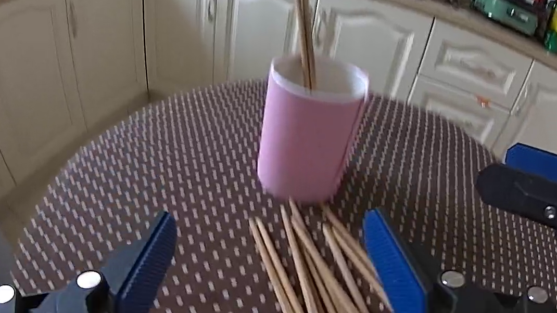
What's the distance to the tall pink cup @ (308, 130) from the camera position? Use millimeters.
239 millimeters from the camera.

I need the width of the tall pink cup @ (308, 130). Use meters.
Close to 0.076 meters.

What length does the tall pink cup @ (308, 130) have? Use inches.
It's about 5.1 inches long.

